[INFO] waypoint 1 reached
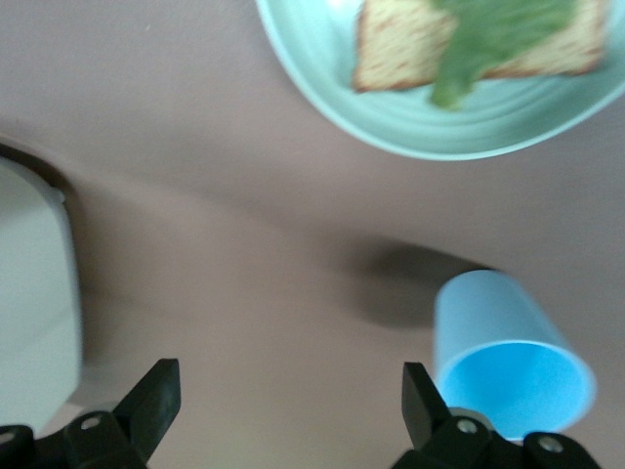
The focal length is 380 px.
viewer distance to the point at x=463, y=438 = 0.099 m.
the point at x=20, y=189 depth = 0.242 m.
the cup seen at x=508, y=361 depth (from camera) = 0.255 m.
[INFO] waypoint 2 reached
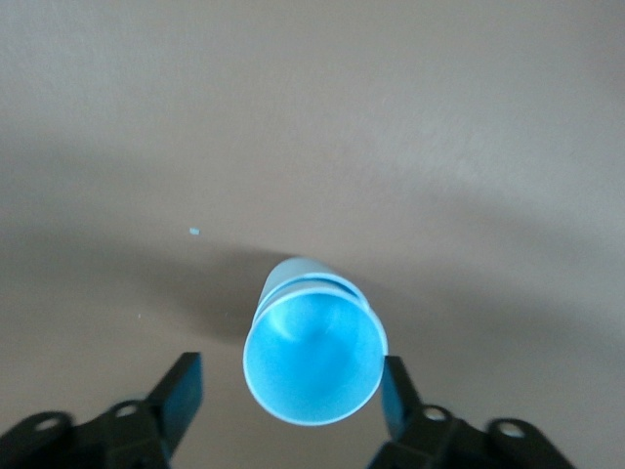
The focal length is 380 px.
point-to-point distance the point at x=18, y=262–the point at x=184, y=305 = 0.123 m.
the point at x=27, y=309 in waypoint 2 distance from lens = 0.284 m.
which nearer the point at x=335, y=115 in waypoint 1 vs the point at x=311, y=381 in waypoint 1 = The point at x=335, y=115 in waypoint 1.
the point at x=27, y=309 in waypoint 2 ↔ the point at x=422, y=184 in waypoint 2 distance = 0.321 m.
